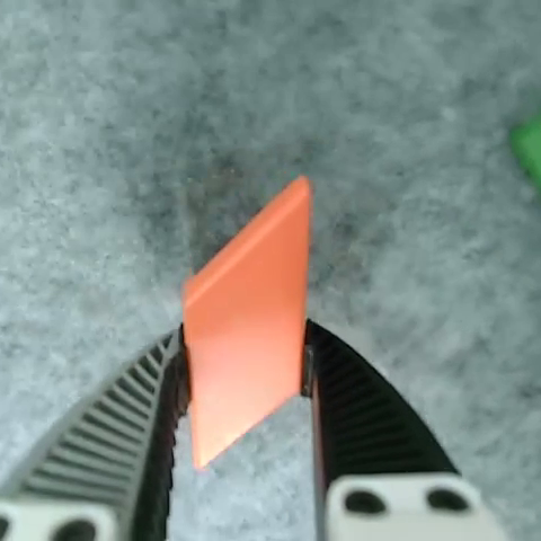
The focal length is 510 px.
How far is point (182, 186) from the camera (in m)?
0.123
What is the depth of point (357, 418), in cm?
9.5
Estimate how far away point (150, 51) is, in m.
0.111
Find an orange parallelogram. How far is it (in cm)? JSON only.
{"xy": [245, 303], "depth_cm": 10.9}
